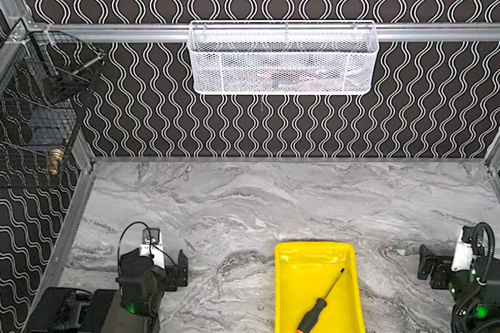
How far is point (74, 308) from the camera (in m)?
0.557
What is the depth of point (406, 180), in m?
1.185
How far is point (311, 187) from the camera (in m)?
1.170
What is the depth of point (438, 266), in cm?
83.6
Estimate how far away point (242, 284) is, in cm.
98.5
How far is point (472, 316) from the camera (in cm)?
73.6
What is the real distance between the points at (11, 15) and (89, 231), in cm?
50.8
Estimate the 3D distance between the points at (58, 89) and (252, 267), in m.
0.589
